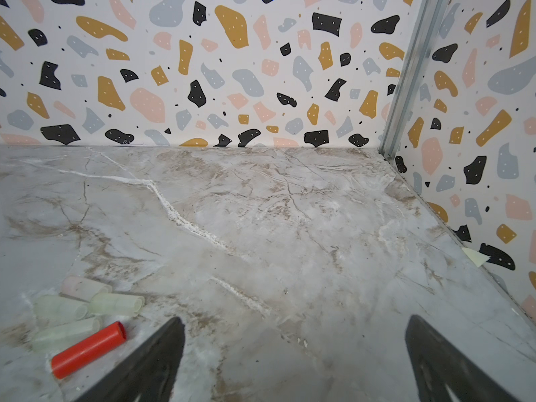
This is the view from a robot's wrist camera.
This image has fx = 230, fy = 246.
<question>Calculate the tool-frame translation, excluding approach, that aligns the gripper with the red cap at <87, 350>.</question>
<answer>left: 14.6 cm; down: 7.5 cm</answer>
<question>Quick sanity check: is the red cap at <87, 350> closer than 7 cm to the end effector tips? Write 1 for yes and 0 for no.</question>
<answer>0</answer>
